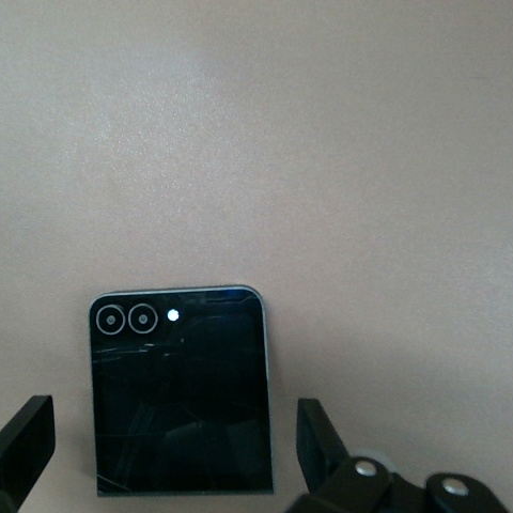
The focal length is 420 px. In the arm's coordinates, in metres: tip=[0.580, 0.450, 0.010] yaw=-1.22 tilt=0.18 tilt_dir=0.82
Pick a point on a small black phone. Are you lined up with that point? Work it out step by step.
Small black phone: pixel (179, 362)
Going straight down, the gripper lands at: (180, 406)
Error right in the picture ≈ 0.000 m
Error up in the picture ≈ 0.017 m
Picture right, in the arm's axes = (cos(yaw), sin(yaw)) = (cos(-1.22), sin(-1.22)) = (0.344, -0.939)
Picture up, in the arm's axes = (-sin(yaw), cos(yaw)) = (0.939, 0.344)
Move = error right × picture right + error up × picture up = 0.000 × (0.344, -0.939) + 0.017 × (0.939, 0.344) = (0.016, 0.006) m
Goal = tip + move = (0.580, 0.450) + (0.016, 0.006) = (0.596, 0.456) m
Distance to move = √(0.016² + 0.006²) = 0.017 m
Lined up (within 0.02 m)? 0.017 < 0.02, so yes
